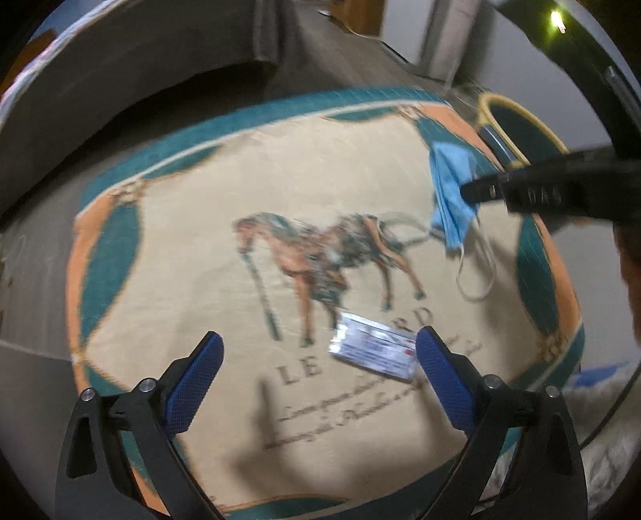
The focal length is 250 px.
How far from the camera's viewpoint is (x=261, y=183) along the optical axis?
19.8 centimetres

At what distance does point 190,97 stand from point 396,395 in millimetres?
963

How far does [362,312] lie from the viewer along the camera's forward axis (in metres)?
0.162

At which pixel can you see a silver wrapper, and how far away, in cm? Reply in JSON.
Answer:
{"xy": [375, 352], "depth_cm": 14.3}

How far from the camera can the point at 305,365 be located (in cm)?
14.8

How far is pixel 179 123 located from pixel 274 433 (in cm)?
79.8

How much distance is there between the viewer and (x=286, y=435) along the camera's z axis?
128 mm

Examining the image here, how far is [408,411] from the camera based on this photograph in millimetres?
135

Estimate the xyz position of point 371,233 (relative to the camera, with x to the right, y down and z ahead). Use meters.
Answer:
(0.038, -0.023, 0.185)

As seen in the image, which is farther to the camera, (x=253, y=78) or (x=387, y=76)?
(x=387, y=76)

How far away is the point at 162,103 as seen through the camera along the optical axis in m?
0.613

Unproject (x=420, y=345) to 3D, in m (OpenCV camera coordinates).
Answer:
(0.049, 0.039, 0.109)

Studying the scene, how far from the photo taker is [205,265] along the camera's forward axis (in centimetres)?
17.0

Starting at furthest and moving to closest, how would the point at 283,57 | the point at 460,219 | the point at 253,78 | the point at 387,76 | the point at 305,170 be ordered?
the point at 387,76 > the point at 253,78 > the point at 283,57 > the point at 305,170 > the point at 460,219

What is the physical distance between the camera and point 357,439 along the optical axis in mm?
127

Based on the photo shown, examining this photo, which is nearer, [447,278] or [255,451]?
[255,451]

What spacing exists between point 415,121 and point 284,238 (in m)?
0.204

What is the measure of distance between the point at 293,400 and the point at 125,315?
0.147m
